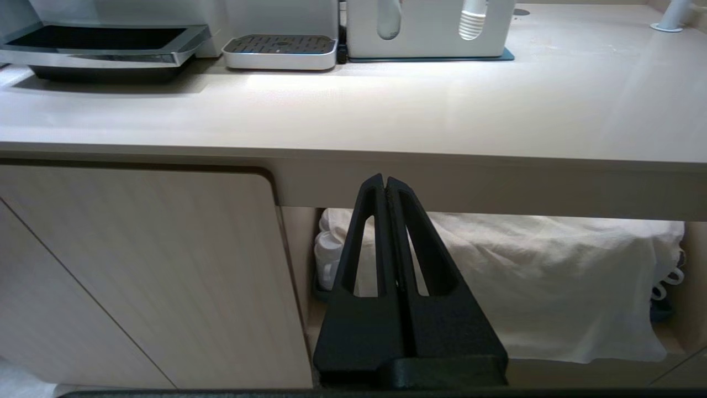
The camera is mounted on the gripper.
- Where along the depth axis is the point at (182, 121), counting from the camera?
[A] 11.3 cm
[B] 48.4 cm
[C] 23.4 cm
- B
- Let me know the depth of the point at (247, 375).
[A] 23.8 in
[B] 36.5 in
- B
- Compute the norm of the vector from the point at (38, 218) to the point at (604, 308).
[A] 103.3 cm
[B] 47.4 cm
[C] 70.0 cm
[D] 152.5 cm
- A
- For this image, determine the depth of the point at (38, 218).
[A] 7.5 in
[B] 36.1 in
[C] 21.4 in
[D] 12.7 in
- C
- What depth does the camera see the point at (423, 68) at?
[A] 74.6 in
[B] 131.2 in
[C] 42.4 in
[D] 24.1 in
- D
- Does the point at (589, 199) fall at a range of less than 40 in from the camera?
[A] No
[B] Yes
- B
